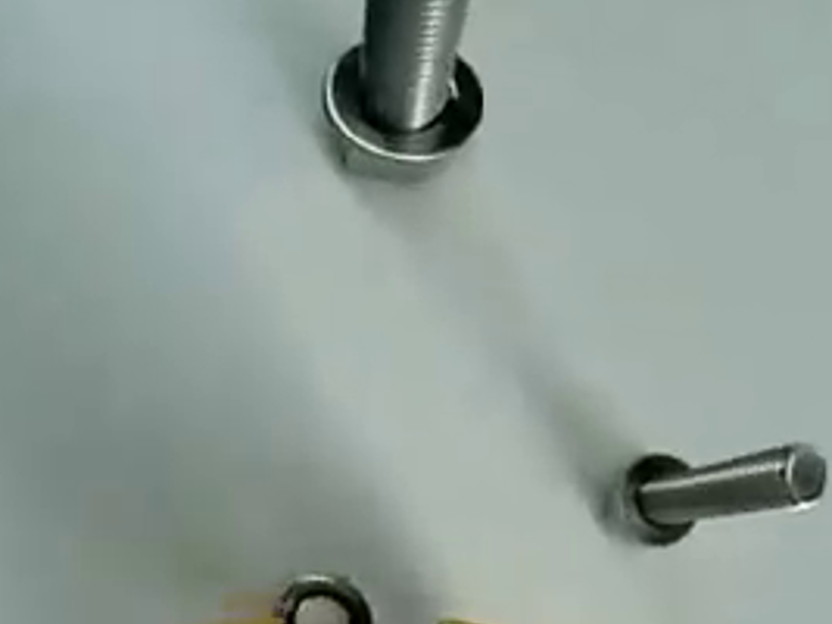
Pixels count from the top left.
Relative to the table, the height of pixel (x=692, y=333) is 0 mm.
